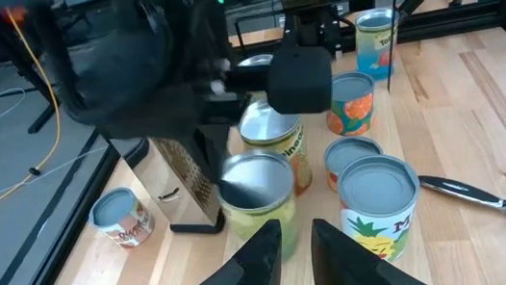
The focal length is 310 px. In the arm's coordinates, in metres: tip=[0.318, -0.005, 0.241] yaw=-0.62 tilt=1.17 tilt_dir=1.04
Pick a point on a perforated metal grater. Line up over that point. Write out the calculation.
Perforated metal grater: pixel (181, 183)
Going straight down, the gripper lands: below the image
Gap right in the image ≈ -0.135 m
Gap up in the image ≈ 0.185 m
Image right, in the arm's axes = (cos(yaw), sin(yaw)) = (cos(-0.62), sin(-0.62)) = (0.814, -0.581)
Image up, in the arm's axes = (-sin(yaw), cos(yaw)) = (0.581, 0.814)
Move = gap right × image right + gap up × image up = -0.135 × (0.814, -0.581) + 0.185 × (0.581, 0.814) = (-0.002, 0.229) m
New position = tip + move = (0.318, -0.005) + (-0.002, 0.229) = (0.316, 0.224) m
Length of the move = √((-0.002)² + 0.229²) = 0.229 m
Lined up to begin with (within 0.02 m)? 0.229 ≥ 0.02, so no
